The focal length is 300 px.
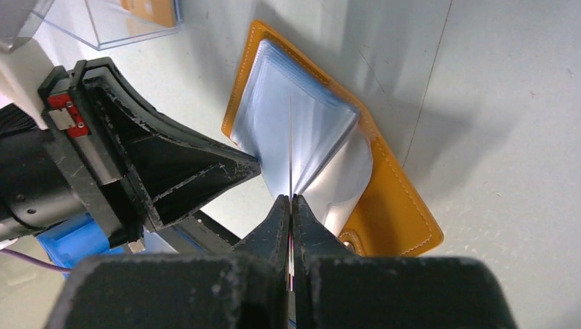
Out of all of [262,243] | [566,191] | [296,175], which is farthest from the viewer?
[296,175]

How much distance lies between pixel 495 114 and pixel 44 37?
1.759ft

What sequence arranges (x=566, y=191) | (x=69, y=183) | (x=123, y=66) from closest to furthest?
1. (x=566, y=191)
2. (x=69, y=183)
3. (x=123, y=66)

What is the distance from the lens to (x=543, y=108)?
11.5 centimetres

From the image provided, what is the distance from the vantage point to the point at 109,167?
150 mm

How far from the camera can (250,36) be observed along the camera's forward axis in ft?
0.609

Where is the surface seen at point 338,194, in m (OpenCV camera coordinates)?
(0.030, 0.019, 0.186)

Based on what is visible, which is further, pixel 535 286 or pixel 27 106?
pixel 535 286

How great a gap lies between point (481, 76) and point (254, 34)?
0.126 m

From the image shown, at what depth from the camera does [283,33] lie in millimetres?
173

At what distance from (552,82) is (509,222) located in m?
0.068

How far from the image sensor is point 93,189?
0.493 feet

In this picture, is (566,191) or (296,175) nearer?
(566,191)

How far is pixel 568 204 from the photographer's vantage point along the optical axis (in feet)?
0.410

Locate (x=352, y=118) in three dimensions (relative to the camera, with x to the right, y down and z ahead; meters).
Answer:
(0.033, -0.025, 0.160)

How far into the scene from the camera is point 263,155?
210 millimetres

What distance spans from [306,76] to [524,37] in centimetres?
9.6

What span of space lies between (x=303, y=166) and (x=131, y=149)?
99mm

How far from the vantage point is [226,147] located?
20.9 centimetres

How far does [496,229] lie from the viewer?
14.9 centimetres

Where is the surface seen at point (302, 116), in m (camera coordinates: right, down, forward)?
(0.007, -0.028, 0.173)

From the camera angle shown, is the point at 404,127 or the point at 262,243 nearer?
the point at 262,243

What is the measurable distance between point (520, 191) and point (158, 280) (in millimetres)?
157
